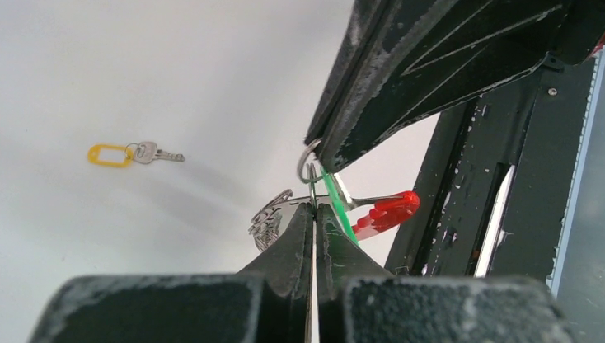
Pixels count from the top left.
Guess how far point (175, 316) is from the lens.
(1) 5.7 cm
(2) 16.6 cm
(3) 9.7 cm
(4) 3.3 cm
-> 4
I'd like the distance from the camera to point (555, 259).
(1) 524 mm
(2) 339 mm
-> 2
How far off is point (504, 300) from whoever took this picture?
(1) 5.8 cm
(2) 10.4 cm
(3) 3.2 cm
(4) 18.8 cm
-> 3
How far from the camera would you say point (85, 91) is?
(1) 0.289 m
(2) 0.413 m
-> 2
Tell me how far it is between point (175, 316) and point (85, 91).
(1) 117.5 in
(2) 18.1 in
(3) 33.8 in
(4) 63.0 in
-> 2
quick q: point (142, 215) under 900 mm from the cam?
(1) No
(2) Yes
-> 2
